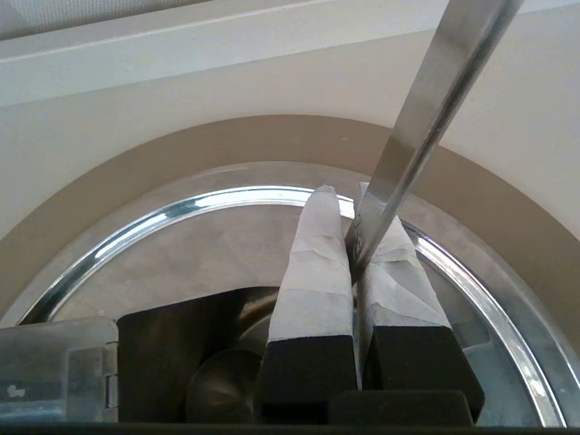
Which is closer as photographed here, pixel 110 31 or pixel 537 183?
pixel 537 183

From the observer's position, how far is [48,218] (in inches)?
7.38

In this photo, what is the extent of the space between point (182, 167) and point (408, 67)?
11.7 cm

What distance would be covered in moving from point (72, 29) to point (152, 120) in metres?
0.075

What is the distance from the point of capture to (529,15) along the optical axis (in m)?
0.187

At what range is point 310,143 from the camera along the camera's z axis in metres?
0.176

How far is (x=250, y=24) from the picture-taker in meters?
0.201

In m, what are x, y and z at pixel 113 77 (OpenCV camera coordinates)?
(-0.093, -0.074, 0.216)

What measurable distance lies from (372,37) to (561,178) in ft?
0.360

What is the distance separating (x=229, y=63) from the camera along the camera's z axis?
208 millimetres

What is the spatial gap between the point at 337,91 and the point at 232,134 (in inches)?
2.10

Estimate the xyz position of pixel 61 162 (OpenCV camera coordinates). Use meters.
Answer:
(-0.110, -0.026, 0.196)

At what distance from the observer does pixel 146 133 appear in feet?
0.648

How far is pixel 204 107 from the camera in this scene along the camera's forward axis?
19.9 centimetres

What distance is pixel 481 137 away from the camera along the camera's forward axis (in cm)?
16.6
